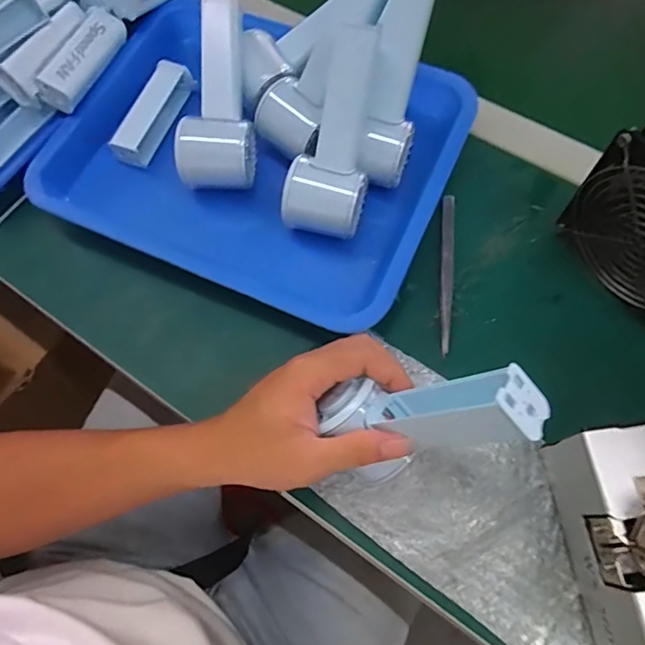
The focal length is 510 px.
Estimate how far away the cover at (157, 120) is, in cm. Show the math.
Endpoints: (181, 65), (123, 162)
True size ≈ 10.4 cm
Apparent size = √((181 − 123)² + (162 − 65)²) = 113 px
Depth = focal length × true size ÷ apparent size = 510 × 10.4 ÷ 113 = 46.9 cm
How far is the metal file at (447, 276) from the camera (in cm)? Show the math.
Endpoints: (449, 194), (445, 356)
True size ≈ 13.1 cm
Apparent size = √((449 − 445)² + (356 − 194)²) = 162 px
Depth = focal length × true size ÷ apparent size = 510 × 13.1 ÷ 162 = 41.2 cm
